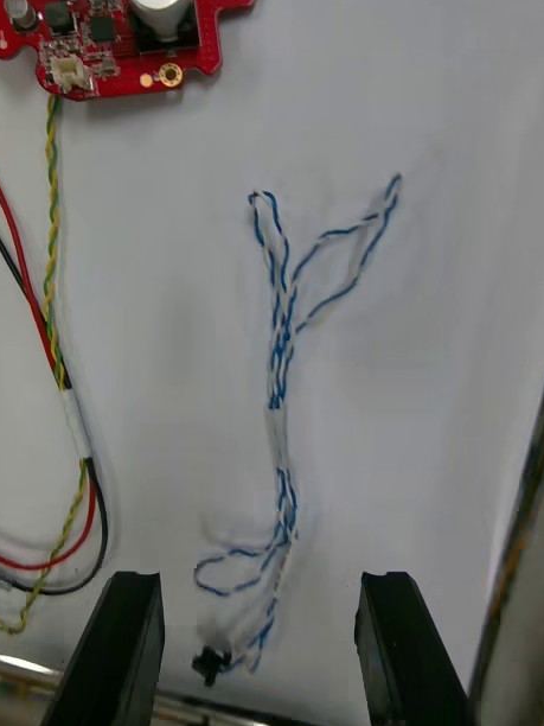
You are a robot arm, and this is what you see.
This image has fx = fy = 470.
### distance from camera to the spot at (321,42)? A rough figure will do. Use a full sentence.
The distance between the lens and the spot at (321,42) is 128 mm.

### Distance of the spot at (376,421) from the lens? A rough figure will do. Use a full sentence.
In camera coordinates, the spot at (376,421) has a depth of 148 mm.

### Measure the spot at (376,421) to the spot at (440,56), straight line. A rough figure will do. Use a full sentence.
The distance of the spot at (376,421) from the spot at (440,56) is about 105 mm.

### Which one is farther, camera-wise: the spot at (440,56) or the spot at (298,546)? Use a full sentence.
Between the spot at (440,56) and the spot at (298,546), the object deeper in the scene is the spot at (298,546).

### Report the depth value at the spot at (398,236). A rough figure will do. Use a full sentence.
The spot at (398,236) is at a depth of 136 mm.

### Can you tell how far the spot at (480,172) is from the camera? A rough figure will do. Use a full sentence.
The z-distance from the camera to the spot at (480,172) is 131 mm.

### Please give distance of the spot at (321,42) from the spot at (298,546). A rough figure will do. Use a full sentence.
As the crow flies, the spot at (321,42) to the spot at (298,546) is 154 mm.

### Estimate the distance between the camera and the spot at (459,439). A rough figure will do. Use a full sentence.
The z-distance from the camera to the spot at (459,439) is 147 mm.

